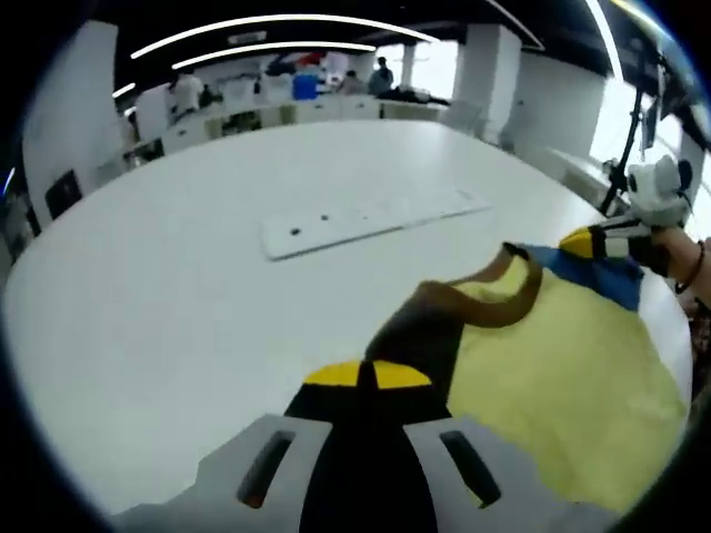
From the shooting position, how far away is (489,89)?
8.914ft

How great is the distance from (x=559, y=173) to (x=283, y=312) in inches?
91.79

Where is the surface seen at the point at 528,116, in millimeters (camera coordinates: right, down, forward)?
(3059, -2696, 2995)

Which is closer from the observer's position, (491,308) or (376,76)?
(491,308)

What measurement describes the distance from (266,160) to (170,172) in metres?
0.243

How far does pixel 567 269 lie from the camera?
0.188 m

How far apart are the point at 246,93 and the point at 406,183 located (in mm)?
1902

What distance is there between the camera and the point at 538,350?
0.407ft

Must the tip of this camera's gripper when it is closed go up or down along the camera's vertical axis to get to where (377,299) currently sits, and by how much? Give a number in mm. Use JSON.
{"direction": "up", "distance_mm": 24}

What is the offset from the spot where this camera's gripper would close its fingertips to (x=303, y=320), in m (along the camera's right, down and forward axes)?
(-0.036, -0.012, 0.020)

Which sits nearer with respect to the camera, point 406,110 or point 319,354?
point 319,354

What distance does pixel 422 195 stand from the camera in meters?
0.283

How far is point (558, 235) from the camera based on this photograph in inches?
10.01

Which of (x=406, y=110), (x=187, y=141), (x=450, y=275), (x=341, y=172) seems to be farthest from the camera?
(x=406, y=110)

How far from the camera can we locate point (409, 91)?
2.021 metres

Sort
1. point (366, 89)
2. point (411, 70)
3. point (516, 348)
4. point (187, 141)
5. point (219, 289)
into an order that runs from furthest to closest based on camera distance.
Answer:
point (411, 70) → point (366, 89) → point (187, 141) → point (219, 289) → point (516, 348)

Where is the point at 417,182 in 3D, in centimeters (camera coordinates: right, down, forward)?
(7.4, -11.0, 31.6)

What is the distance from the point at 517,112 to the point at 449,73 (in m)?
1.593

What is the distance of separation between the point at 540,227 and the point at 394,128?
0.537 meters

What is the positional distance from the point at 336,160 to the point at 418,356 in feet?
1.110

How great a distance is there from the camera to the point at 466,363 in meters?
0.122

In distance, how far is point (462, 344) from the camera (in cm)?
13.1

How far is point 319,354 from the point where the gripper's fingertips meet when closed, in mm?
24

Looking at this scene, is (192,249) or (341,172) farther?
(341,172)

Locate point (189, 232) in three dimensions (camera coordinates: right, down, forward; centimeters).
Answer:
(-19.0, -3.0, 20.4)

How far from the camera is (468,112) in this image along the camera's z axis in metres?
1.844

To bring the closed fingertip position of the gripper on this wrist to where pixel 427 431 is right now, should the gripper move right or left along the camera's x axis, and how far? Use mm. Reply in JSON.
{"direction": "right", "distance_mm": 22}
